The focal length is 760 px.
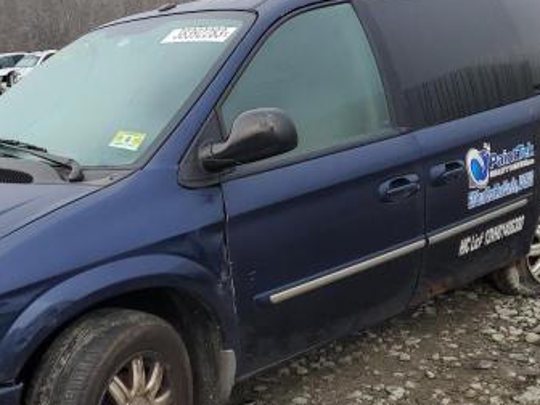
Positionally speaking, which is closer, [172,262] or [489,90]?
[172,262]

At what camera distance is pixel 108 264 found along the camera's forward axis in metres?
2.43

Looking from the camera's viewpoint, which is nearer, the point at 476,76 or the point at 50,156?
the point at 50,156

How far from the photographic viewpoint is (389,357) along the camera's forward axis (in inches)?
153

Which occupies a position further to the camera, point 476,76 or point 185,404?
point 476,76

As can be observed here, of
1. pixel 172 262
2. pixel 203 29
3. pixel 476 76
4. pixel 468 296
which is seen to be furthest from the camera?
pixel 468 296

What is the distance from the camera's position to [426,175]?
11.5 ft

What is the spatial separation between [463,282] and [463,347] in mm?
351

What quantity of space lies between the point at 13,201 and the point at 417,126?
1.85m

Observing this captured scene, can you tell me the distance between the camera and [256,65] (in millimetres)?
3049

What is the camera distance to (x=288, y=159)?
119 inches

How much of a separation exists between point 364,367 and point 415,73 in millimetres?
1413

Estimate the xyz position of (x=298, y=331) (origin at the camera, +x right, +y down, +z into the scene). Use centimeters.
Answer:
(11, 53, 312)

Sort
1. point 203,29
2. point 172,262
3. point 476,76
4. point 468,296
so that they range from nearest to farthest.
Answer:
point 172,262
point 203,29
point 476,76
point 468,296

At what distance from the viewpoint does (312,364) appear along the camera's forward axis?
3.81 m

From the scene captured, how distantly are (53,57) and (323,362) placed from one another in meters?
2.04

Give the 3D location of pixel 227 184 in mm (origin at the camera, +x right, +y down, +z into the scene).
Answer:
(-158, -67, 2821)

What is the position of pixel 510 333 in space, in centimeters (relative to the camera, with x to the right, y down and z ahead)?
(126, 70, 418)

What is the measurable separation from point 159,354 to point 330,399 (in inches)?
45.5

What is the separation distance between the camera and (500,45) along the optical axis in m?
4.09

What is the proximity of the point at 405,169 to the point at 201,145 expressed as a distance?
3.42 feet

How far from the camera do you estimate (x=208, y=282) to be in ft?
8.90

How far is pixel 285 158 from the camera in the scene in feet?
9.92
